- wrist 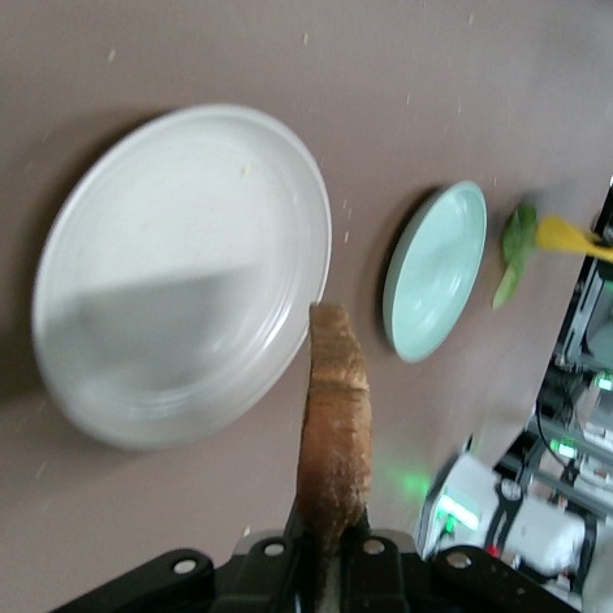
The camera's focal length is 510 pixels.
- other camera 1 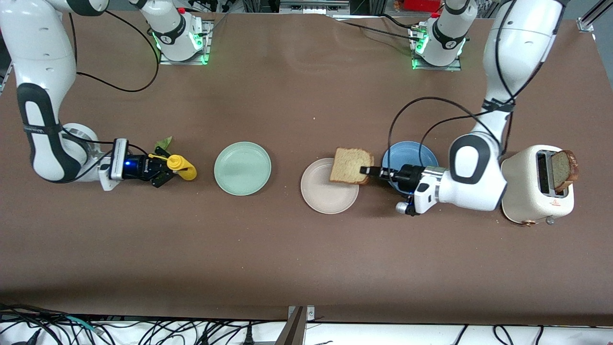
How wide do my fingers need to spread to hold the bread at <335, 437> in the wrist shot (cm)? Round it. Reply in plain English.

It measures about 2 cm.

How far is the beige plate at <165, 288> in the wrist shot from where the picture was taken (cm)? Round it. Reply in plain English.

Around 28 cm.

